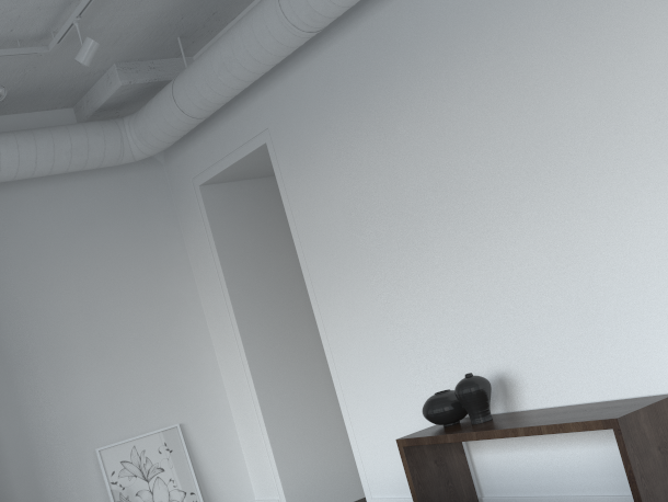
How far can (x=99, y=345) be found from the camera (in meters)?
6.50

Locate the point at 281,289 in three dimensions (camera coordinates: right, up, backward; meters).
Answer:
(-0.37, -0.28, -6.96)

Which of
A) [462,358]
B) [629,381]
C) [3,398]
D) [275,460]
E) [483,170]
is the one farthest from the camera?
[275,460]

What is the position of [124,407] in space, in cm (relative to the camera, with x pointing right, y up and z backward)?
(-143, -107, -651)

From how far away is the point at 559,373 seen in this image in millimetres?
4466

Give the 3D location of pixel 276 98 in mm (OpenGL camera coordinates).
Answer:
(-345, 905, -5830)

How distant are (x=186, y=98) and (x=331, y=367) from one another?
184 centimetres

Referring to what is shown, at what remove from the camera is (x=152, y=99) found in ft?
20.4

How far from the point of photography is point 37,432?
20.1ft

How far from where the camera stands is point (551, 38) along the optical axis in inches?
165

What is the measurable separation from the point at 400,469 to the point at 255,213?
2314 mm

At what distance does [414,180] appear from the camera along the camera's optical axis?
16.4 ft

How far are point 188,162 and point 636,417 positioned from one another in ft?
12.9

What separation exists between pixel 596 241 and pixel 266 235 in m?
3.22

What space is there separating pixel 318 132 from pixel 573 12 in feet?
6.02

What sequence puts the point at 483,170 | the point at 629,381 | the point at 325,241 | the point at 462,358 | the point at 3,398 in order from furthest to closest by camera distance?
1. the point at 3,398
2. the point at 325,241
3. the point at 462,358
4. the point at 483,170
5. the point at 629,381

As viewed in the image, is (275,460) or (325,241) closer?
(325,241)

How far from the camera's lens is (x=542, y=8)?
421cm

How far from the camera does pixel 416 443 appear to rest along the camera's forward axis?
4.68 meters

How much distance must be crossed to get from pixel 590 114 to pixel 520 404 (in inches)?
55.9

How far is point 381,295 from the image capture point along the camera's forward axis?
17.6 feet

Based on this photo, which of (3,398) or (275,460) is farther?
(275,460)

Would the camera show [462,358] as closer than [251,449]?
Yes
